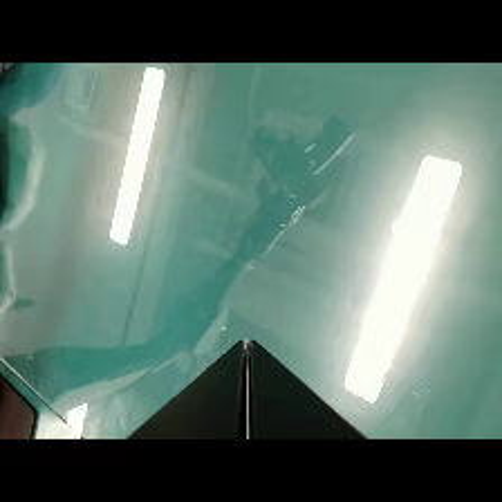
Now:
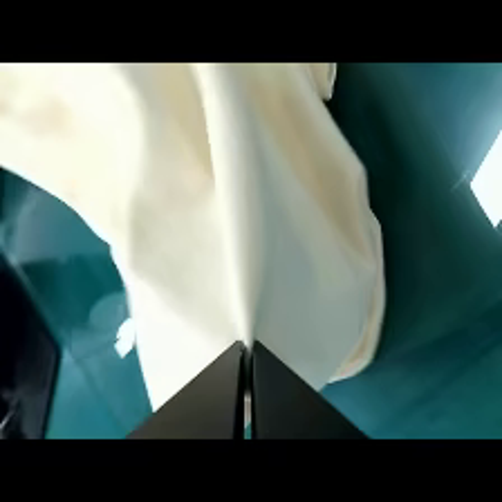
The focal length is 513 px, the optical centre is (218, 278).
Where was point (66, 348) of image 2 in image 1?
[42, 410]
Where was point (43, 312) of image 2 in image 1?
[20, 385]
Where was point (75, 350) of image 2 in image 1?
[50, 409]
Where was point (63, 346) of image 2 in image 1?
[39, 409]
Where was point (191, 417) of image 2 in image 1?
on the gripper
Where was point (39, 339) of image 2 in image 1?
[15, 410]
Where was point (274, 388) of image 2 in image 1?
on the gripper
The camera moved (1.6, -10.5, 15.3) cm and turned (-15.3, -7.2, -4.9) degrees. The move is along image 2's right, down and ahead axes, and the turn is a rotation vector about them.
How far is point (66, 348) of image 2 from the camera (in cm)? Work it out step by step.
Match in image 1: (42, 410)
Lens distortion: small
Without the rotation = (42, 410) rotated by (15.3, 7.2, 4.9) degrees = (111, 256)
Disparity in y = 256 − 348 = -92 px
Pixels from centre = 256 − 278 = -22 px
Depth = (focal length × move down − pixels from centre × move ahead) ÷ disparity = (513 × (-10.5) − (-22) × 15.3) ÷ (-92) = (-5386.5 − (-336.6)) ÷ (-92) = -5049.9 ÷ (-92) = 54.9 cm
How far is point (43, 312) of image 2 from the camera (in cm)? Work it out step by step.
Match in image 1: (20, 385)
Lens distortion: small
Without the rotation = (20, 385) rotated by (15.3, 7.2, 4.9) degrees = (91, 231)
Disparity in y = 231 − 312 = -81 px
Pixels from centre = 231 − 278 = -47 px
Depth = (focal length × move down − pixels from centre × move ahead) ÷ disparity = (513 × (-10.5) − (-47) × 15.3) ÷ (-81) = (-5386.5 − (-719.1)) ÷ (-81) = -4667.4 ÷ (-81) = 57.6 cm
